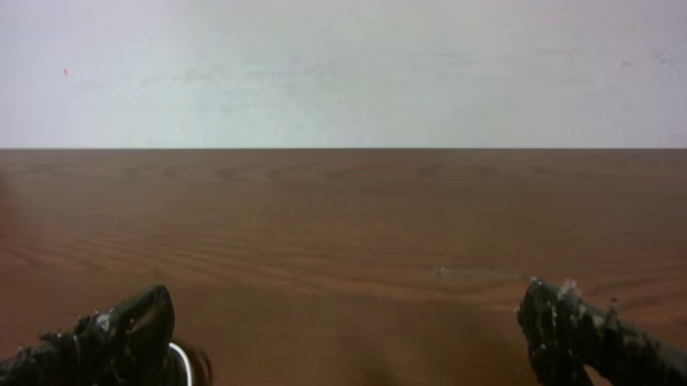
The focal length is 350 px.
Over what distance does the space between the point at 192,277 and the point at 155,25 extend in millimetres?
477

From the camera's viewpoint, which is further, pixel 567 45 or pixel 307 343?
pixel 567 45

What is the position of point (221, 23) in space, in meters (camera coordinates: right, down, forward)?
(-0.198, -0.282, 0.579)

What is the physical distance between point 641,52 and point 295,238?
1.781ft

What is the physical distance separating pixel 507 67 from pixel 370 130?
23.4 centimetres

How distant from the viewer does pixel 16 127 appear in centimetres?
78.1

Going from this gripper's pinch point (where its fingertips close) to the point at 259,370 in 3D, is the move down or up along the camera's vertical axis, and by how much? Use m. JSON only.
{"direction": "down", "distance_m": 0.106}

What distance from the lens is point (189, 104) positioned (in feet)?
2.179

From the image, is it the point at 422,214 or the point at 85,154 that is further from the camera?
the point at 85,154

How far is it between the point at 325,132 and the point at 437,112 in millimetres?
198

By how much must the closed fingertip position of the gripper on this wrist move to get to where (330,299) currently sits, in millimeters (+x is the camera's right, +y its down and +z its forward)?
(-10, 68, 235)

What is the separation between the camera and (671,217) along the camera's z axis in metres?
0.386

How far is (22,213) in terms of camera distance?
53.5 cm

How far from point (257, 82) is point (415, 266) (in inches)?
17.21

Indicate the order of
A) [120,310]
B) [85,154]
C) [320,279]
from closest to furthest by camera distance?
[120,310], [320,279], [85,154]

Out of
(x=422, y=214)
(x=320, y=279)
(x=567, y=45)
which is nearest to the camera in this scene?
(x=320, y=279)

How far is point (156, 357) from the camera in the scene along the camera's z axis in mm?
86

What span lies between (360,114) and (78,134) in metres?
0.624

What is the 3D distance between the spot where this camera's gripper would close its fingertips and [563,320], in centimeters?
5.3

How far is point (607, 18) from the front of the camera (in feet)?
1.557

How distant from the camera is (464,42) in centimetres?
52.3

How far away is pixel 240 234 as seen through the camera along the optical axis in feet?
1.427

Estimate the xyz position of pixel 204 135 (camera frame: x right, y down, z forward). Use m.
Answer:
(-0.270, -0.111, 0.691)

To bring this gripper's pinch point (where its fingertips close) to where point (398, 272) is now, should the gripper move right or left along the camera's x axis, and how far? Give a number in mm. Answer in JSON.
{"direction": "right", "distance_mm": 59}

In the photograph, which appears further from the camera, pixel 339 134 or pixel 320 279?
pixel 339 134

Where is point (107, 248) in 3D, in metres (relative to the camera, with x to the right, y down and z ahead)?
(-0.294, 0.072, 0.437)

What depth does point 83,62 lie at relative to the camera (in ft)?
2.192
